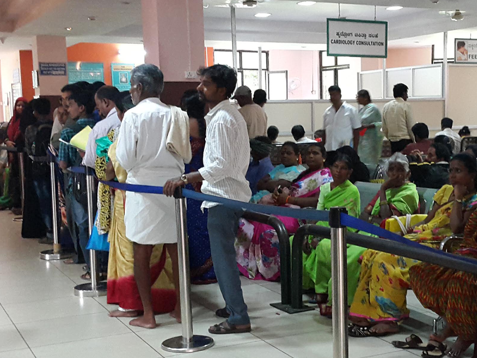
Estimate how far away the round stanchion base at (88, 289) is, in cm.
524.6
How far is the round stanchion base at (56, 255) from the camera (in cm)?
655.5
